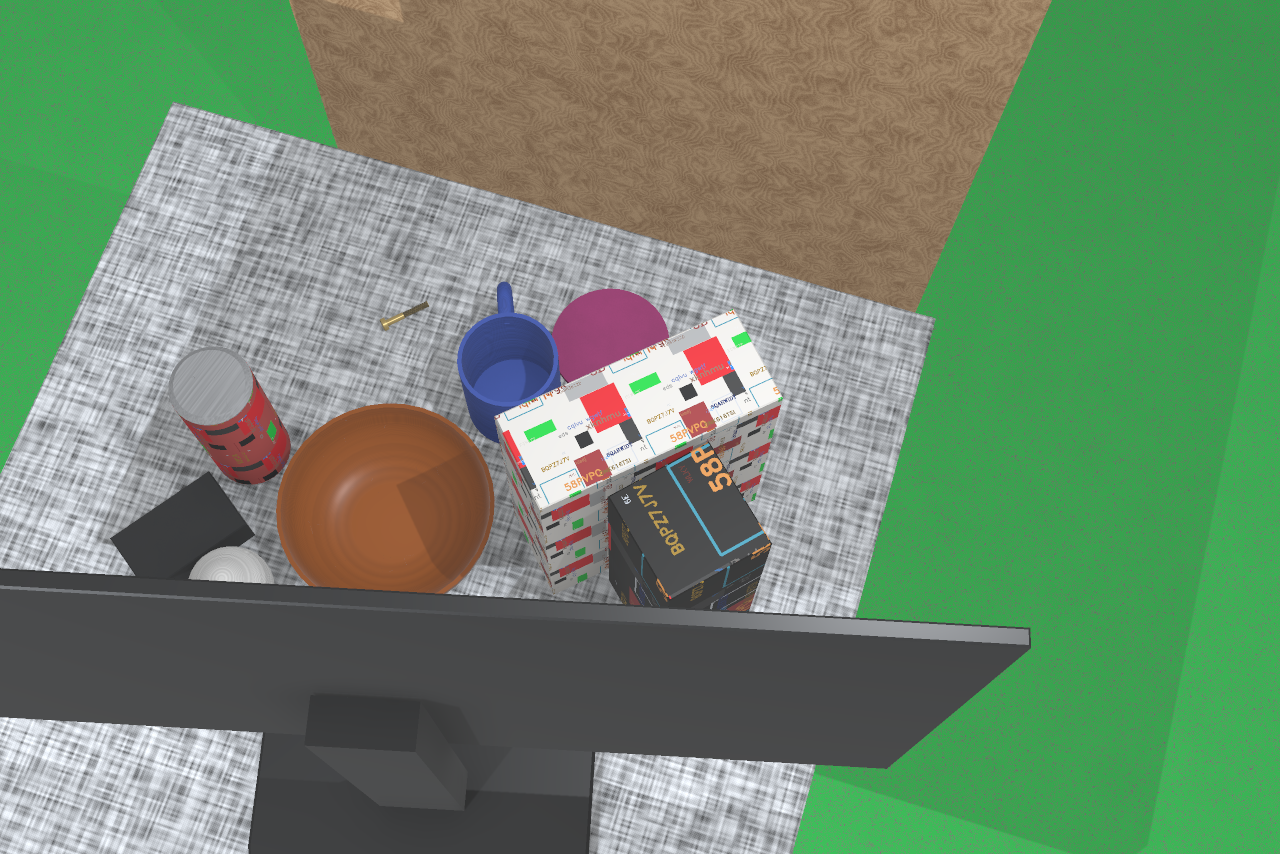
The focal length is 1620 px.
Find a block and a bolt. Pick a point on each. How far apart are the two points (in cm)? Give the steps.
Block: at (182, 531), depth ≈ 109.1 cm
Bolt: at (402, 315), depth ≈ 116.9 cm
Gap across the image ≈ 20.4 cm
Depth gap = 116.9 − 109.1 = 7.8 cm
Distance = √(gap across the image² + depth gap²) = √(20.4² + 7.8²) = 21.8 cm
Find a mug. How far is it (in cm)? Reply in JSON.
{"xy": [505, 363], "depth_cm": 116.1}
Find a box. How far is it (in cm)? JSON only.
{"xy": [685, 538], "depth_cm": 91.6}
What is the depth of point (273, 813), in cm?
104.9
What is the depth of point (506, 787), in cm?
105.6
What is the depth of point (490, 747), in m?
1.06
